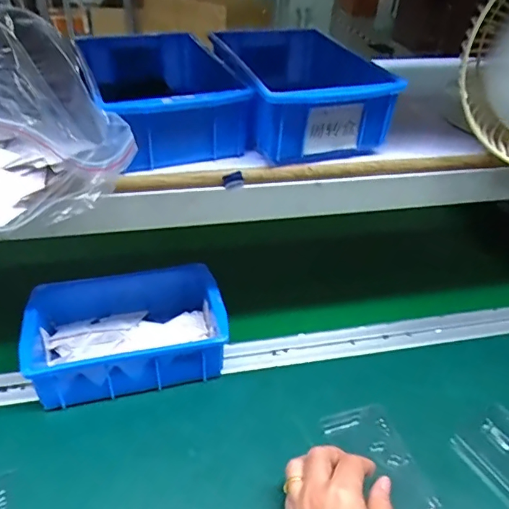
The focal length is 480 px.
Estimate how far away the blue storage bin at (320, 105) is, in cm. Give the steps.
Opposite edges: (209, 35), (382, 142)
Actual size ≈ 20.7 cm
Size in pixels = √((382 - 209)² + (142 - 35)²) = 203 px
Distance = focal length · actual size / size in pixels = 480 · 20.7 / 203 = 48.9 cm
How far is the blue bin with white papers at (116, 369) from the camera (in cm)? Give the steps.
Opposite edges: (19, 353), (226, 313)
Actual size ≈ 23.8 cm
Size in pixels = √((226 - 19)² + (353 - 313)²) = 211 px
Distance = focal length · actual size / size in pixels = 480 · 23.8 / 211 = 54.1 cm
